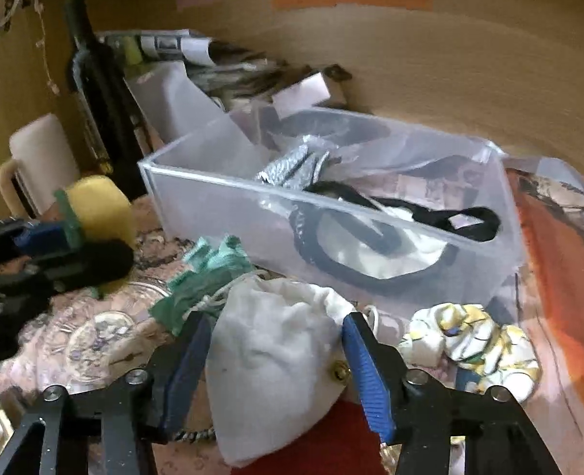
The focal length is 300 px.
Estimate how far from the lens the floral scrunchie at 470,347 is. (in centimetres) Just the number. 12.9
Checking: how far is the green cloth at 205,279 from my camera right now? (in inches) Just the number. 6.8
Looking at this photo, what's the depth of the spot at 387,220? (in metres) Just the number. 0.138
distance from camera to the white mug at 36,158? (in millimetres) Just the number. 257
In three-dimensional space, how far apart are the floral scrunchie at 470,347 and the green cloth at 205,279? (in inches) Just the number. 6.2
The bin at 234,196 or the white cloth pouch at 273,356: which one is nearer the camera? white cloth pouch
